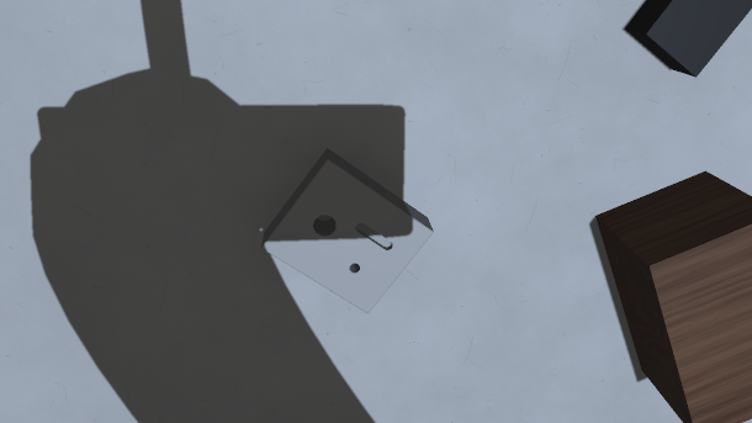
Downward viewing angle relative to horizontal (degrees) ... 70
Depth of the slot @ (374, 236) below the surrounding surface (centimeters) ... 0.4
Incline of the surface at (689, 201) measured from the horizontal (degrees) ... 90
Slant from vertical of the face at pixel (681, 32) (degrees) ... 90
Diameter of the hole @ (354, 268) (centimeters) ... 0.5
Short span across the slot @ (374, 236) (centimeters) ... 0.5
